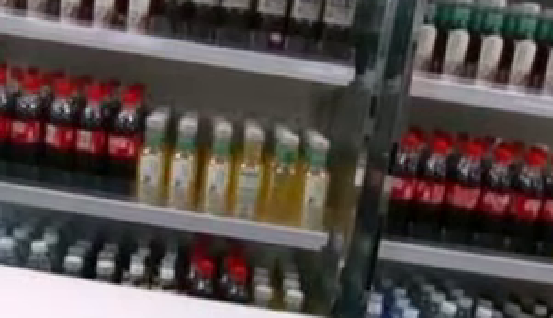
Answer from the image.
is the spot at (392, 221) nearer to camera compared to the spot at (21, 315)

no

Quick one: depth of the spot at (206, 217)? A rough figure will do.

approximately 4 ft

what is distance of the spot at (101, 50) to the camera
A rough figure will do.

approximately 5 ft

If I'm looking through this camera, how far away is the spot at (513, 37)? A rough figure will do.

approximately 5 ft

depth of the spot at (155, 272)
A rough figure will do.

approximately 5 ft

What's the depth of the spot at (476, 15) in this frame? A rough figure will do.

approximately 5 ft

